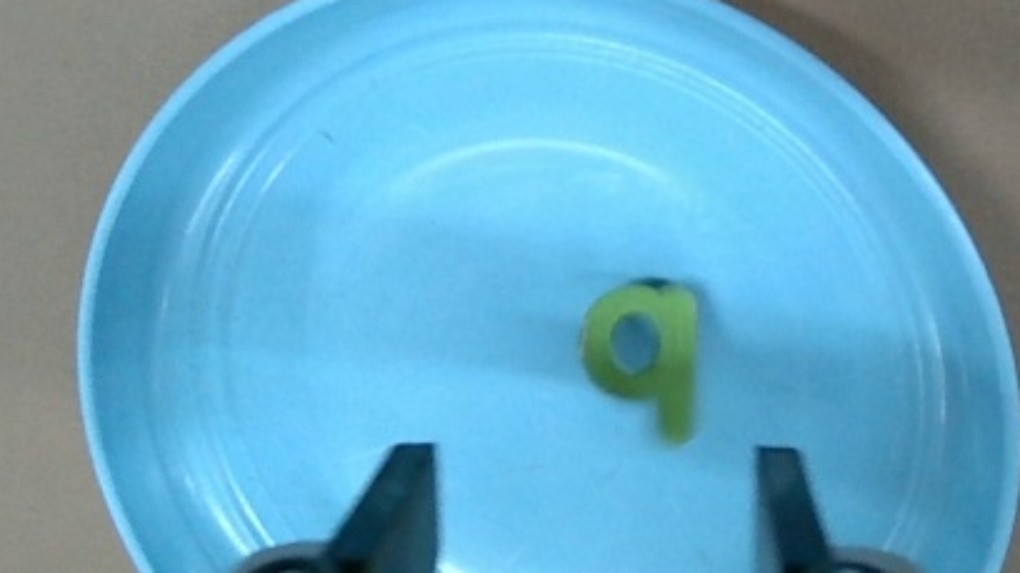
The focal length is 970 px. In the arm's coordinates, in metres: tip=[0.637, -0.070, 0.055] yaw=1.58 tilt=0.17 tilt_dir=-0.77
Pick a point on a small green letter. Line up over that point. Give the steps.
Small green letter: at (658, 376)
Spot straight below the gripper: (632, 401)
Gap right in the image ≈ 0.006 m
Gap up in the image ≈ 0.007 m
Image right, in the arm's axes = (cos(yaw), sin(yaw)) = (cos(1.58), sin(1.58)) = (-0.009, 1.000)
Image up, in the arm's axes = (-sin(yaw), cos(yaw)) = (-1.000, -0.009)
Move = gap right × image right + gap up × image up = 0.006 × (-0.009, 1.000) + 0.007 × (-1.000, -0.009) = (-0.007, 0.006) m
Target = tip + move = (0.637, -0.070) + (-0.007, 0.006) = (0.630, -0.064) m
Length of the move = √((-0.007)² + 0.006²) = 0.009 m
Lined up to begin with (within 0.02 m)? 0.009 < 0.02, so yes
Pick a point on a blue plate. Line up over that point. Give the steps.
Blue plate: at (363, 233)
Spot straight below the gripper: (632, 401)
Gap right in the image ≈ -0.060 m
Gap up in the image ≈ 0.037 m
Image right, in the arm's axes = (cos(yaw), sin(yaw)) = (cos(1.58), sin(1.58)) = (-0.009, 1.000)
Image up, in the arm's axes = (-sin(yaw), cos(yaw)) = (-1.000, -0.009)
Move = gap right × image right + gap up × image up = -0.060 × (-0.009, 1.000) + 0.037 × (-1.000, -0.009) = (-0.036, -0.060) m
Target = tip + move = (0.637, -0.070) + (-0.036, -0.060) = (0.601, -0.130) m
Length of the move = √((-0.036)² + (-0.060)²) = 0.070 m
Lined up to begin with (within 0.02 m)? 0.070 ≥ 0.02, so no
